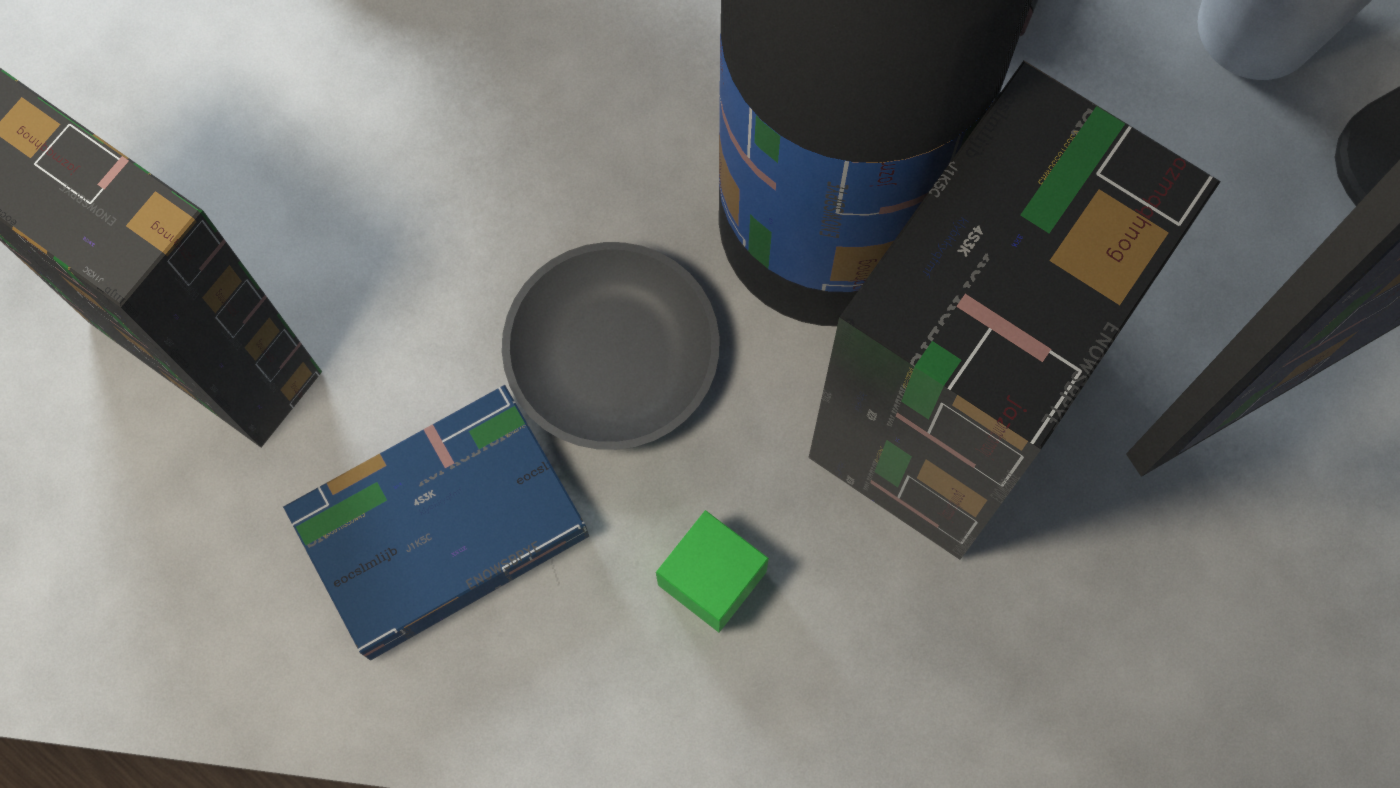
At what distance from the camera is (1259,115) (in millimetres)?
693

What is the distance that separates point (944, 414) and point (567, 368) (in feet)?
0.631

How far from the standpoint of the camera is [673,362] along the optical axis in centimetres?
66.2

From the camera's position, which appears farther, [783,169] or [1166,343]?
[1166,343]

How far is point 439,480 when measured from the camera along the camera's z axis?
0.633m

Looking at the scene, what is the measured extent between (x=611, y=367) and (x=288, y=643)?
15.4 cm

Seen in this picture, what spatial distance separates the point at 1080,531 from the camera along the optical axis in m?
0.648

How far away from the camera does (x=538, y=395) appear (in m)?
0.654

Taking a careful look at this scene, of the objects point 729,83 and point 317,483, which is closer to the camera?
point 729,83

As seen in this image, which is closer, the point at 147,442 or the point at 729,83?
the point at 729,83

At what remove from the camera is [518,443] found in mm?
636

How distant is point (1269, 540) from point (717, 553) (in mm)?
203

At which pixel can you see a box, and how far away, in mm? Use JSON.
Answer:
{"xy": [435, 522], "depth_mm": 628}

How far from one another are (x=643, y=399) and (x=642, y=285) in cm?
4.4

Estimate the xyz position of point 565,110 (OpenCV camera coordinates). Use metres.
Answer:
(-0.053, -0.111, 0.695)

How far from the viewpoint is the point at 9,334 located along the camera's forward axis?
0.671 metres

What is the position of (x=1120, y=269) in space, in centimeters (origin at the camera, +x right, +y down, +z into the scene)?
(11.8, -3.5, 49.9)

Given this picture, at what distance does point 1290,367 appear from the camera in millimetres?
454
